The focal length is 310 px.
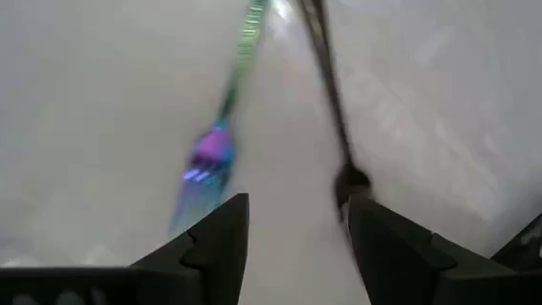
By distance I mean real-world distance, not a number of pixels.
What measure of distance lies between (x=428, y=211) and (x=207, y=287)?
178 mm

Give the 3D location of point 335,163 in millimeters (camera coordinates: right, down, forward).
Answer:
(38, 7, 186)

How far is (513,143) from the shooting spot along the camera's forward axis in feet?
0.631

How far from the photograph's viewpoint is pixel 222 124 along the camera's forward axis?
176mm

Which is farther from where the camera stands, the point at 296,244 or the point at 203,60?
the point at 296,244

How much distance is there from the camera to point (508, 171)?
0.642 feet

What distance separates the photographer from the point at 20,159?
0.567 feet

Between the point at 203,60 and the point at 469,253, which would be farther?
the point at 203,60

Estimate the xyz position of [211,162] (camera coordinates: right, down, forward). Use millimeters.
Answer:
(-35, 6, 180)

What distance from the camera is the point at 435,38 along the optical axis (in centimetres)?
17.6

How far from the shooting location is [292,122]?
0.589 feet

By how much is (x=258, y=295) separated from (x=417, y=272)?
0.157 metres

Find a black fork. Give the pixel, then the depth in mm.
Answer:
(328, 94), 177 mm

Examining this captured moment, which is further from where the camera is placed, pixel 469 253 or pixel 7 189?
pixel 7 189

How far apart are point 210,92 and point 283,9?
0.060 m

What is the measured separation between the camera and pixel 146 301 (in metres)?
0.037

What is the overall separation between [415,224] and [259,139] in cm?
11.3

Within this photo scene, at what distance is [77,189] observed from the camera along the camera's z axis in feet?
0.586
